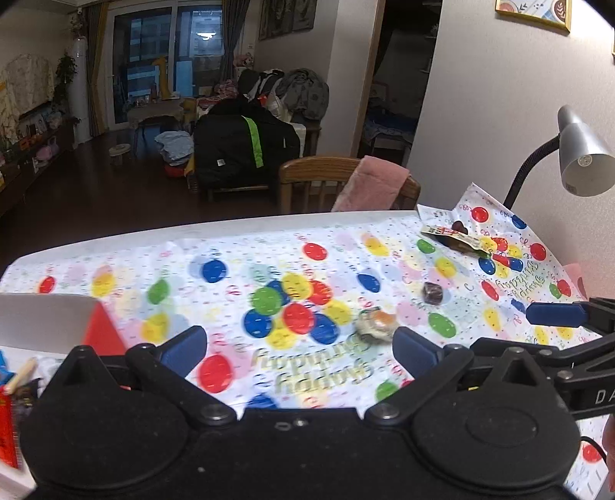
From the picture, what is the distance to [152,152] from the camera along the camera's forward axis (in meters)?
2.722

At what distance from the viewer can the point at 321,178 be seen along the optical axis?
0.847 meters

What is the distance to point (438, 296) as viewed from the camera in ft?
1.402

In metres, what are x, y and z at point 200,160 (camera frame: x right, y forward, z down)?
(-0.640, 1.660, -0.640)

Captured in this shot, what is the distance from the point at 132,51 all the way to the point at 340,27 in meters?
3.646

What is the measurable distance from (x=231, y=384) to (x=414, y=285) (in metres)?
0.336

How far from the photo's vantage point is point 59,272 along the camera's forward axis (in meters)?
0.381

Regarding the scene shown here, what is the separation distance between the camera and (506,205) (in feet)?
1.884

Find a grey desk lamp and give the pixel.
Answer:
[580, 154]

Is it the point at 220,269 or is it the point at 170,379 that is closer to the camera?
the point at 170,379

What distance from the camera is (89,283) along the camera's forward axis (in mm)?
376

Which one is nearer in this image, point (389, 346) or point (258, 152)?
point (389, 346)

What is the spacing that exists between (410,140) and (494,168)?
255.0 centimetres

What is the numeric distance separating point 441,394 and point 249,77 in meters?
3.966

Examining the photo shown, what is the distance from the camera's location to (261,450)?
0.049m

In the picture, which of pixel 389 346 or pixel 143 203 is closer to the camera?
pixel 389 346

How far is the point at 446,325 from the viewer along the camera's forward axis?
1.318 ft

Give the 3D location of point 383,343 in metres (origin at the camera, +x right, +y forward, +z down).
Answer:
(0.111, 0.368, 0.111)
